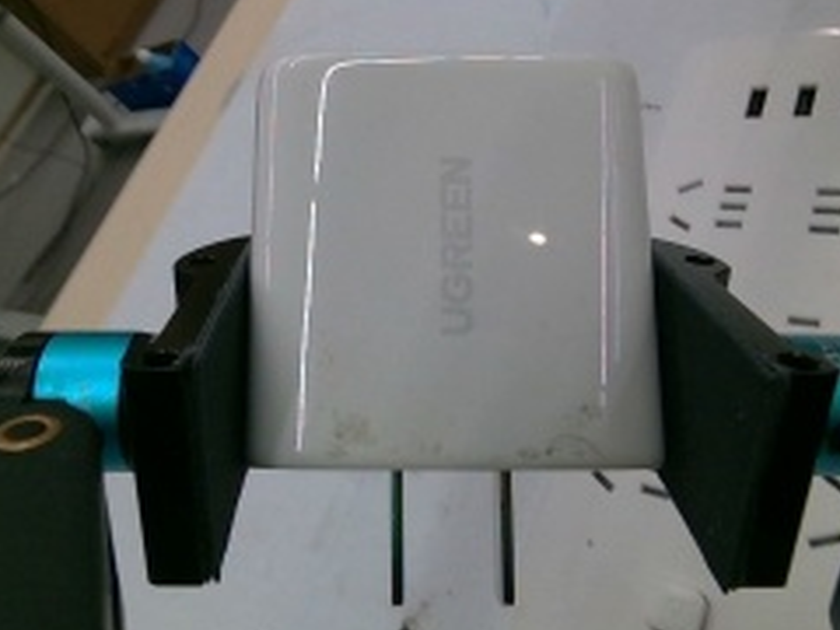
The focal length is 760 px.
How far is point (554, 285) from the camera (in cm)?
8.4
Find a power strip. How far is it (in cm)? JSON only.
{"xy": [810, 159], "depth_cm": 22.4}
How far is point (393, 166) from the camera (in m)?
0.090
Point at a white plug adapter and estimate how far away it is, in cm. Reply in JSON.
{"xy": [453, 351], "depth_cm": 8.2}
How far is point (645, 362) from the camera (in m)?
0.085
